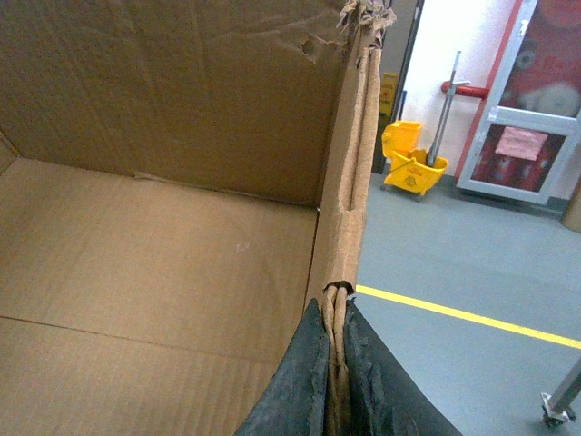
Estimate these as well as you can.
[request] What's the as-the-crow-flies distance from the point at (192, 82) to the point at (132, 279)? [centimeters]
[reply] Somewhere around 15.7 centimeters.
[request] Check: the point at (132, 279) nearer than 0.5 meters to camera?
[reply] Yes
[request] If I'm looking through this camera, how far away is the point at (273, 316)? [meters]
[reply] Somewhere near 0.274 meters.
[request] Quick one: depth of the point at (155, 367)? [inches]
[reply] The point at (155, 367) sits about 9.8 inches away.
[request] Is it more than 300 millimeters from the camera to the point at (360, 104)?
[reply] No
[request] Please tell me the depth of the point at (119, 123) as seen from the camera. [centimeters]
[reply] 29.1 centimeters from the camera.
